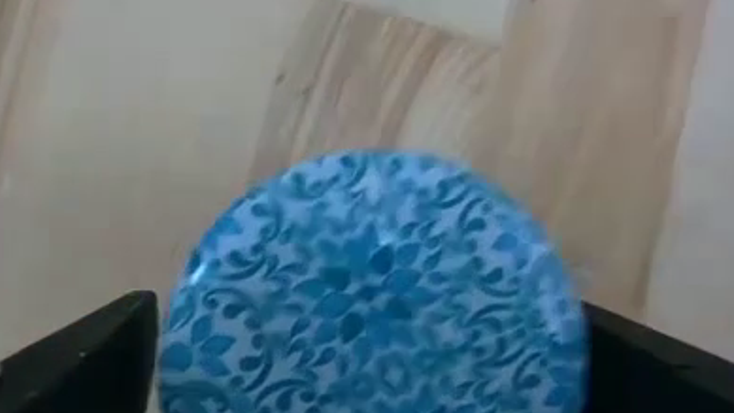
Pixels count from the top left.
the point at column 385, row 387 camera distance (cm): 8.4
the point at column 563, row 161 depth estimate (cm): 13.9
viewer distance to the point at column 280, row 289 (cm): 8.3
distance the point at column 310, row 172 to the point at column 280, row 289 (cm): 1.7
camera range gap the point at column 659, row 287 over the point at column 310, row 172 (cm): 5.4
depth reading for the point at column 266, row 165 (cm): 12.4
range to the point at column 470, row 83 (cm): 13.6
